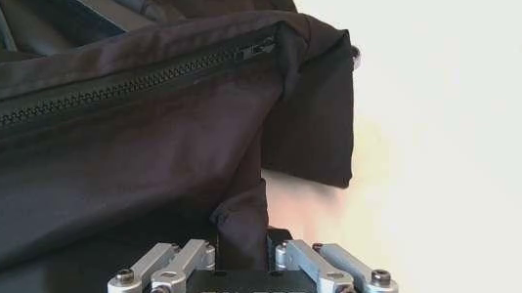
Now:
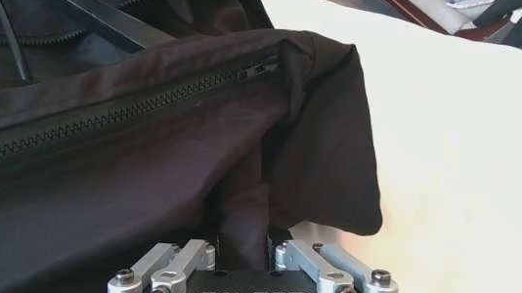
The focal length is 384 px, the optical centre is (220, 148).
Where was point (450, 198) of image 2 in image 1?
[445, 122]
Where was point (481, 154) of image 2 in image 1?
[478, 81]
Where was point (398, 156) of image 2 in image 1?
[394, 85]
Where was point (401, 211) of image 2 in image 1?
[396, 135]
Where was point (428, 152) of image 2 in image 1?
[424, 80]
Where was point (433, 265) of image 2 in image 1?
[427, 183]
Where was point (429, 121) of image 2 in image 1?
[426, 50]
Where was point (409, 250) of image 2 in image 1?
[404, 171]
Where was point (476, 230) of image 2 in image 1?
[470, 150]
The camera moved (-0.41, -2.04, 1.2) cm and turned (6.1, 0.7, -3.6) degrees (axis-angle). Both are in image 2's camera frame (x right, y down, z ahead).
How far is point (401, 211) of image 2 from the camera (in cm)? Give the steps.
Match in image 1: (396, 135)
Lens distortion: small
Without the rotation = (396, 135) rotated by (-6.1, -0.7, 3.6) degrees = (390, 187)
Disparity in y = 187 − 211 = -24 px
Pixels from centre = 187 − 148 = 39 px
Depth = (focal length × move down − pixels from centre × move ahead) ÷ disparity = (384 × (-2.04) − 39 × 1.2) ÷ (-24) = (-783.36 − 46.8) ÷ (-24) = -830.16 ÷ (-24) = 34.6 cm
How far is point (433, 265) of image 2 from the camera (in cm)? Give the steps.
Match in image 1: (427, 183)
Lens distortion: small
Without the rotation = (427, 183) rotated by (-6.1, -0.7, 3.6) degrees = (421, 237)
Disparity in y = 237 − 265 = -28 px
Pixels from centre = 237 − 148 = 89 px
Depth = (focal length × move down − pixels from centre × move ahead) ÷ disparity = (384 × (-2.04) − 89 × 1.2) ÷ (-28) = (-783.36 − 106.8) ÷ (-28) = -890.16 ÷ (-28) = 31.8 cm
